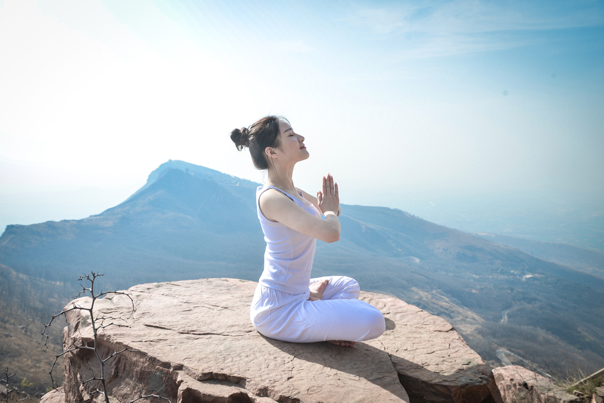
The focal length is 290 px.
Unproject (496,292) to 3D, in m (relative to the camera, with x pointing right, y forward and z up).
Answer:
(37.54, 55.41, -17.51)

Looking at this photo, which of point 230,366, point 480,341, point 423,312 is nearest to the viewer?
point 230,366

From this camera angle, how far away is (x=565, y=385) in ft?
13.2

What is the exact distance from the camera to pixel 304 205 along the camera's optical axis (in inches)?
130

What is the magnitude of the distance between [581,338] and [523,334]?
465 inches

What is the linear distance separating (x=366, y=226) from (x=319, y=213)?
75276 mm

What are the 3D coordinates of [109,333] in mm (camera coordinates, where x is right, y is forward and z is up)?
(-2255, 3363, -1541)

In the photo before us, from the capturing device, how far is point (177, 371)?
279 centimetres

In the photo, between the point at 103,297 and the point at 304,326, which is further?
the point at 103,297

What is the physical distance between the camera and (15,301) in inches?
898

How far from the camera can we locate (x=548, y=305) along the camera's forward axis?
51406 mm

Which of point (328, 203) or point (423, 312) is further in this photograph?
point (423, 312)

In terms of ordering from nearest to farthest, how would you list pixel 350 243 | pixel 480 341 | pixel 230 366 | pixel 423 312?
pixel 230 366
pixel 423 312
pixel 480 341
pixel 350 243

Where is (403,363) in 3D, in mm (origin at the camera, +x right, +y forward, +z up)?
(1104, 3146, -1772)

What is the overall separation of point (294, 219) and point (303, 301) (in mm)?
962

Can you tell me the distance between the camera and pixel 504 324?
40250 mm

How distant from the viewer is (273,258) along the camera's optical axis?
3182 mm

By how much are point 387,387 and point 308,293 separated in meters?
1.18

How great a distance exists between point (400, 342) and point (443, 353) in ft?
1.59

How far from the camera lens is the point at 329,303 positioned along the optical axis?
3008 millimetres

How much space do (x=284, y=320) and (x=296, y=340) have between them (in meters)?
0.30

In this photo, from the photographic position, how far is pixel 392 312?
4.64 metres
